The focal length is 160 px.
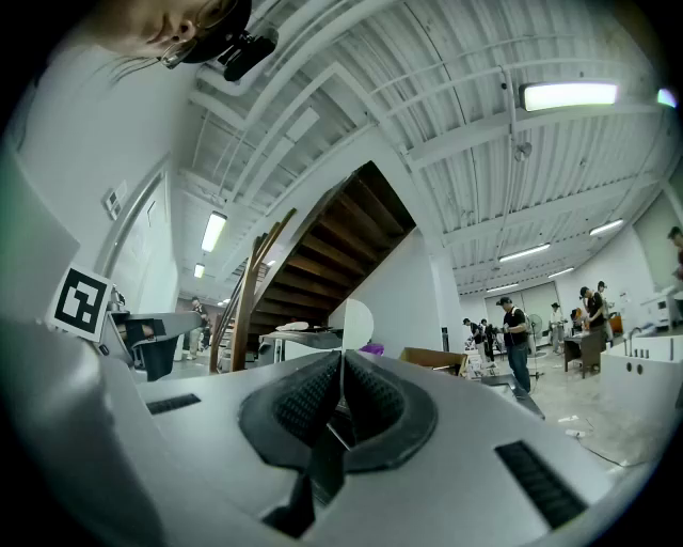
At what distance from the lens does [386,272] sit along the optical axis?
2.288 metres

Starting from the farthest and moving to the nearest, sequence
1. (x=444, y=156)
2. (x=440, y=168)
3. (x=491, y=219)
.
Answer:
(x=491, y=219)
(x=440, y=168)
(x=444, y=156)

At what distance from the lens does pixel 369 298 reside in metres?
2.353

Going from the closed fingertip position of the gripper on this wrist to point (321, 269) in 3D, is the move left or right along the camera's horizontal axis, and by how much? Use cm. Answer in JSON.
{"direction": "left", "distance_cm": 27.8}

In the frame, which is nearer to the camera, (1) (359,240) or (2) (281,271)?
(2) (281,271)

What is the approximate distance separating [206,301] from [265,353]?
17.472 ft

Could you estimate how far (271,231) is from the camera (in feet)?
6.444

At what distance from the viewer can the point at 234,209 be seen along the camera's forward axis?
194.1 centimetres

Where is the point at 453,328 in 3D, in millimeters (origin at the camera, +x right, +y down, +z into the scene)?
(1730, 895, 2206)

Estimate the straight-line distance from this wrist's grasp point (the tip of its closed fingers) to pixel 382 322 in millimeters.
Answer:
2184

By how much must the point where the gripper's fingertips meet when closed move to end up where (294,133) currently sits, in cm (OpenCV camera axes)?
(-35.1, -104.7, 80.4)

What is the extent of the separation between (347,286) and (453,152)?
6.807 feet

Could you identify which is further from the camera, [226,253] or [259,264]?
[226,253]

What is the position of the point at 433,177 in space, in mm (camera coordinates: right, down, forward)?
(1005, -1060, 1522)

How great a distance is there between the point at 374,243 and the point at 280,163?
4.868ft

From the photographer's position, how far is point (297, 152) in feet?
4.282

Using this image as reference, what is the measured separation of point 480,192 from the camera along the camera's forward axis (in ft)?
5.199

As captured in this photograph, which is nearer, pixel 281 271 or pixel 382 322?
pixel 281 271

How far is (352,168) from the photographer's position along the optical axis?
4.117 ft

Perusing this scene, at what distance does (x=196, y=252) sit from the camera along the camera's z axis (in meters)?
2.906

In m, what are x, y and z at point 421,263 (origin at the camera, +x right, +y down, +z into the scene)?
(1.030, -0.120, 2.040)

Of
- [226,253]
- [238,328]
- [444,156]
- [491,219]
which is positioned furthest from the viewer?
[226,253]

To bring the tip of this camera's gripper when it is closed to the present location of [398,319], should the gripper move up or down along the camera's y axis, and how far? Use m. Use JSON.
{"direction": "down", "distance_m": 0.570}

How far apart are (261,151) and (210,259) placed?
344.4 centimetres

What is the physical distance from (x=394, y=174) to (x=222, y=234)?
2.846 metres

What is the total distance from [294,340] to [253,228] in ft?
5.909

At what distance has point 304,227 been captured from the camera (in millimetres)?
1551
